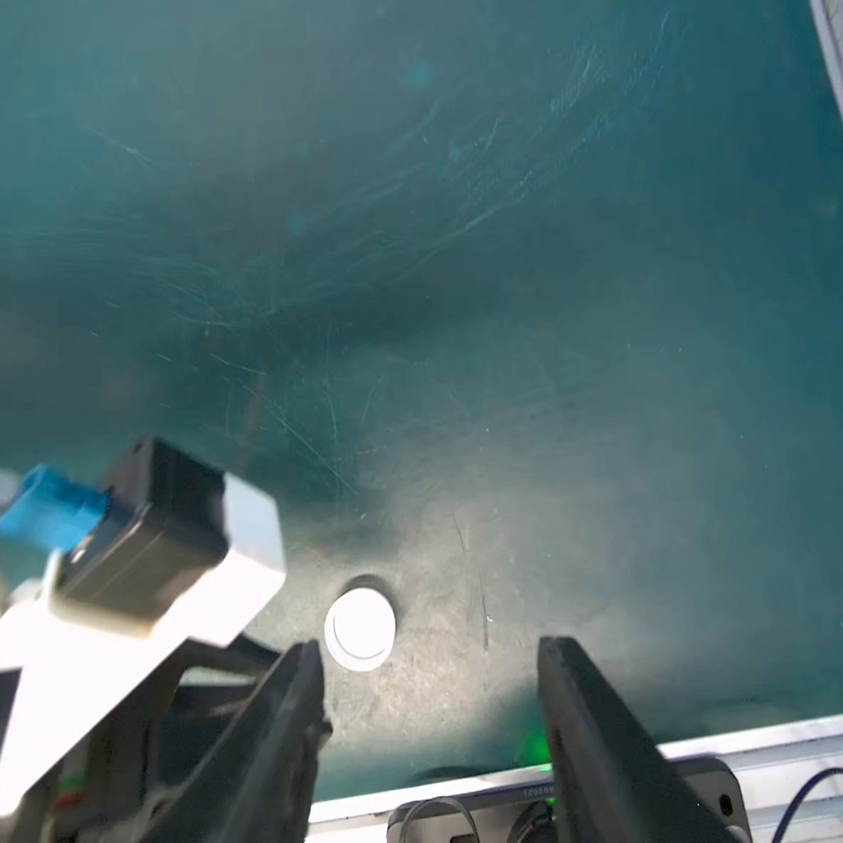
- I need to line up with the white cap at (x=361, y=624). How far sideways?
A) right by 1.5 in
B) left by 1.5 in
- B)
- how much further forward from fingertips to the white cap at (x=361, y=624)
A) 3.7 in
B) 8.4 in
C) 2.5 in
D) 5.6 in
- D)
